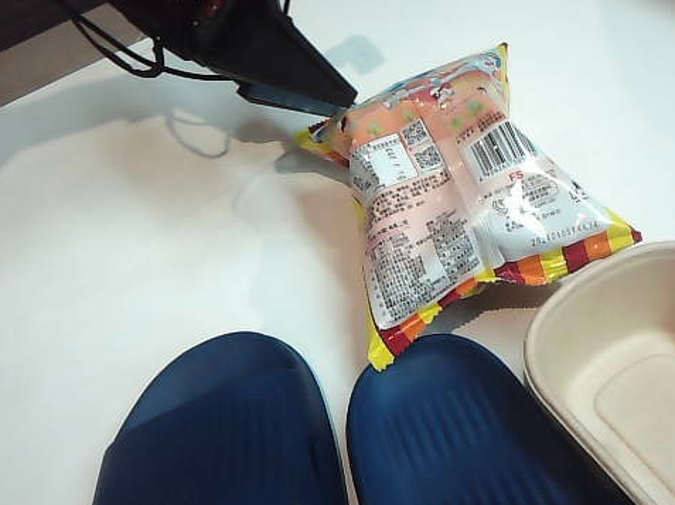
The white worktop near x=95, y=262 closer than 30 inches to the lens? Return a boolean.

True

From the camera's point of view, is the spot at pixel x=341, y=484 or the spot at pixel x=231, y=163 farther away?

My answer is the spot at pixel x=231, y=163.

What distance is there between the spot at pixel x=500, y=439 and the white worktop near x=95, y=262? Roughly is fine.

Approximately 12 inches.

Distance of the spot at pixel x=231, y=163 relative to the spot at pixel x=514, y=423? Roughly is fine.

Around 12 inches, point to point.

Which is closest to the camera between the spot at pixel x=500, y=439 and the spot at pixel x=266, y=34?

Pretty sure it's the spot at pixel x=500, y=439.

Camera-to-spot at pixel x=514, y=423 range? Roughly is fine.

11 inches, roughly.

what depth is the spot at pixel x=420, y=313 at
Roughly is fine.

It's about 12 inches away.

